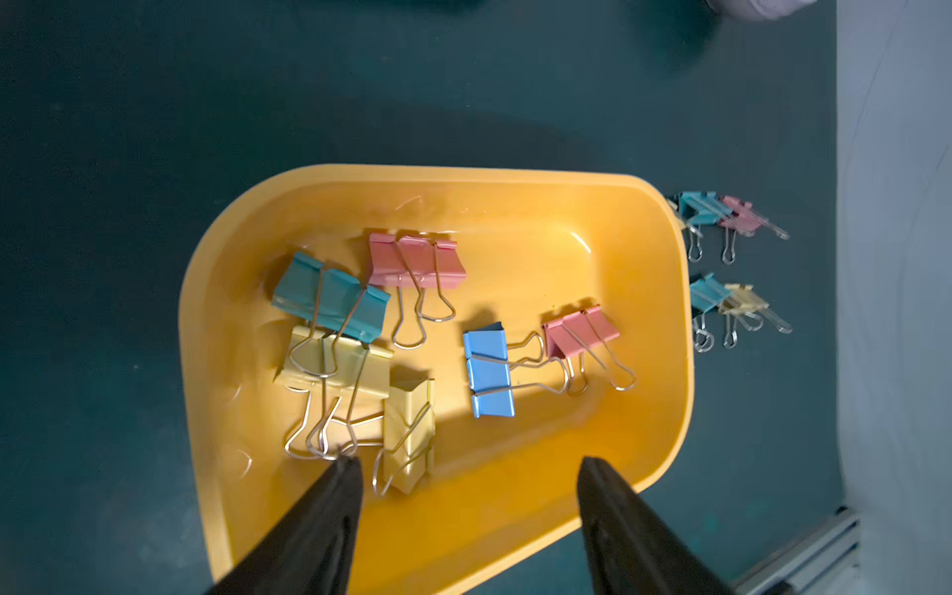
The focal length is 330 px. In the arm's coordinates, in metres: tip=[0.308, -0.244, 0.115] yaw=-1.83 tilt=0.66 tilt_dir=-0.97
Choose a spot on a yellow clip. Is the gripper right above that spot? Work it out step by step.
Yellow clip: at (408, 432)
Going straight down, the gripper lands at: (396, 394)
Gap right in the image ≈ 0.005 m
Gap up in the image ≈ -0.018 m
Image right, in the arm's axes = (cos(yaw), sin(yaw)) = (cos(-1.83), sin(-1.83)) = (-0.256, -0.967)
Image up, in the arm's axes = (-sin(yaw), cos(yaw)) = (0.967, -0.256)
Move = gap right × image right + gap up × image up = 0.005 × (-0.256, -0.967) + (-0.018) × (0.967, -0.256) = (-0.019, 0.000) m
Target = tip + move = (0.308, -0.244) + (-0.019, 0.000) = (0.289, -0.244) m
Length of the move = √((-0.019)² + 0.000²) = 0.019 m
Lined up (within 0.02 m)? 0.019 < 0.02, so yes
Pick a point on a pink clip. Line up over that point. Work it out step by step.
Pink clip: at (417, 260)
Going straight down, the gripper lands at: (396, 394)
Gap right in the image ≈ 0.011 m
Gap up in the image ≈ 0.065 m
Image right, in the arm's axes = (cos(yaw), sin(yaw)) = (cos(-1.83), sin(-1.83)) = (-0.256, -0.967)
Image up, in the arm's axes = (-sin(yaw), cos(yaw)) = (0.967, -0.256)
Move = gap right × image right + gap up × image up = 0.011 × (-0.256, -0.967) + 0.065 × (0.967, -0.256) = (0.060, -0.027) m
Target = tip + move = (0.308, -0.244) + (0.060, -0.027) = (0.368, -0.271) m
Length of the move = √(0.060² + (-0.027)²) = 0.066 m
Lined up to begin with (within 0.02 m)? 0.066 ≥ 0.02, so no
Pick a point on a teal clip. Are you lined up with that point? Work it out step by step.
Teal clip: at (328, 302)
Going straight down, the gripper lands at: (396, 394)
Gap right in the image ≈ -0.033 m
Gap up in the image ≈ 0.045 m
Image right, in the arm's axes = (cos(yaw), sin(yaw)) = (cos(-1.83), sin(-1.83)) = (-0.256, -0.967)
Image up, in the arm's axes = (-sin(yaw), cos(yaw)) = (0.967, -0.256)
Move = gap right × image right + gap up × image up = -0.033 × (-0.256, -0.967) + 0.045 × (0.967, -0.256) = (0.052, 0.020) m
Target = tip + move = (0.308, -0.244) + (0.052, 0.020) = (0.360, -0.224) m
Length of the move = √(0.052² + 0.020²) = 0.056 m
Lined up (within 0.02 m)? 0.056 ≥ 0.02, so no
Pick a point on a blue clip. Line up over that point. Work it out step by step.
Blue clip: at (488, 374)
Going straight down, the gripper lands at: (396, 394)
Gap right in the image ≈ 0.055 m
Gap up in the image ≈ 0.003 m
Image right, in the arm's axes = (cos(yaw), sin(yaw)) = (cos(-1.83), sin(-1.83)) = (-0.256, -0.967)
Image up, in the arm's axes = (-sin(yaw), cos(yaw)) = (0.967, -0.256)
Move = gap right × image right + gap up × image up = 0.055 × (-0.256, -0.967) + 0.003 × (0.967, -0.256) = (-0.011, -0.054) m
Target = tip + move = (0.308, -0.244) + (-0.011, -0.054) = (0.297, -0.298) m
Length of the move = √((-0.011)² + (-0.054)²) = 0.055 m
Lined up to begin with (within 0.02 m)? 0.055 ≥ 0.02, so no
